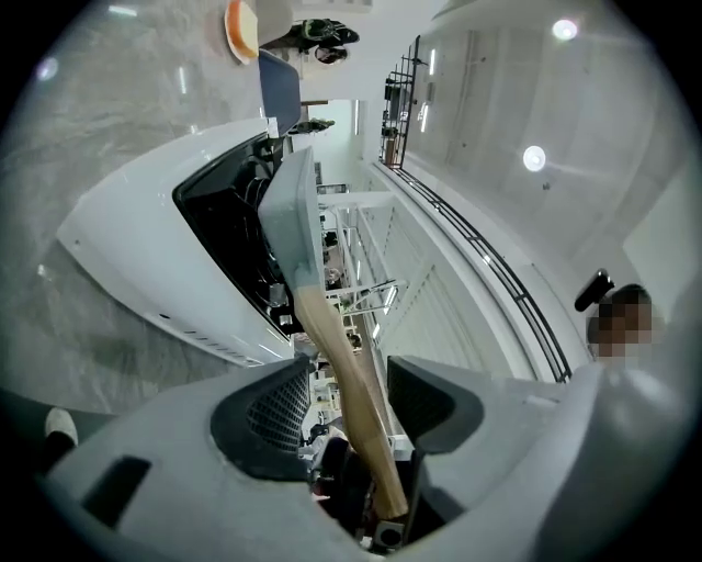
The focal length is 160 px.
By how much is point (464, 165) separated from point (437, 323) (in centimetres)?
476.9

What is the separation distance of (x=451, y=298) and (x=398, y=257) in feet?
6.087

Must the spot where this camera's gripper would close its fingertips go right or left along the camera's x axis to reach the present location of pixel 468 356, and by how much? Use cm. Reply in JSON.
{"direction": "right", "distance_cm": 154.1}

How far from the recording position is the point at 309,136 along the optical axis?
407.7cm

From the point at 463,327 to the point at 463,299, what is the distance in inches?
20.05

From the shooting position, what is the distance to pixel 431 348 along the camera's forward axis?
269.0 cm

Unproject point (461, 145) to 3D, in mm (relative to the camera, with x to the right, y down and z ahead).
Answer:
(3390, -4056, 3735)

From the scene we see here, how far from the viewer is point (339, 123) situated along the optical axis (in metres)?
3.908

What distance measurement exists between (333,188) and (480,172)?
4779 millimetres

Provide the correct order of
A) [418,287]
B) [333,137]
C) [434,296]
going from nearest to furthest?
1. [434,296]
2. [418,287]
3. [333,137]

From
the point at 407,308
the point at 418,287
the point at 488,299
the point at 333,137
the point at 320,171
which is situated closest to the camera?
the point at 488,299

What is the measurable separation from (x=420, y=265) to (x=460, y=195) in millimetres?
3043

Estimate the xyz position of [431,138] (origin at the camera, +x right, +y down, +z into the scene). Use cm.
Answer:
(295.1, -507.4, 467.8)

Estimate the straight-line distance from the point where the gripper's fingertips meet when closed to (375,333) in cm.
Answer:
557.6

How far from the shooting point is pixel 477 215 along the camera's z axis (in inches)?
134.12

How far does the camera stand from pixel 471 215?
361.6cm

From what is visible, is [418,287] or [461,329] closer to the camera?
[461,329]

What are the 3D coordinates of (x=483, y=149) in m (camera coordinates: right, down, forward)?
(3.549, -3.422, 3.073)

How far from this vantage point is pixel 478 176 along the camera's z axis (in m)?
3.466

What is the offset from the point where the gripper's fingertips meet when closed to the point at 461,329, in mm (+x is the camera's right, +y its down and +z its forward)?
(1481, 667, 1836)

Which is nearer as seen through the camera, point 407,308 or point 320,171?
point 407,308

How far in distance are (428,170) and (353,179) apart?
2.674 m

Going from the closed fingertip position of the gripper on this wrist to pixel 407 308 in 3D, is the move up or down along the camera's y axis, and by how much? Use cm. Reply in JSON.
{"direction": "down", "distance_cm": 67.3}

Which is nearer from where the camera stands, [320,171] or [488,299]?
[488,299]

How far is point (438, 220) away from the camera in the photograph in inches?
89.01

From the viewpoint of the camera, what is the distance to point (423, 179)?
5.049m

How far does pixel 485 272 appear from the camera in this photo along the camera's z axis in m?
1.608
